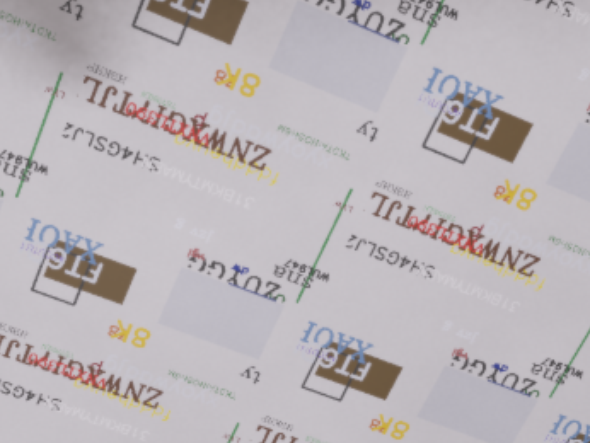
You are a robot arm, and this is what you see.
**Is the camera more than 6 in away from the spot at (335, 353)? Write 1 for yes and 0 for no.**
1

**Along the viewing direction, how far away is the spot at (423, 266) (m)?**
Approx. 0.206 m

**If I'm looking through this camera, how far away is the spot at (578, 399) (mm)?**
Approx. 218 mm

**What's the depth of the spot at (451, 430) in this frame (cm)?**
Approx. 22.1 cm

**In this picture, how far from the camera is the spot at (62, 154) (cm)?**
Approx. 19.7 cm

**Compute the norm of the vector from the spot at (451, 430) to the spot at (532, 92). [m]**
Approx. 0.074 m

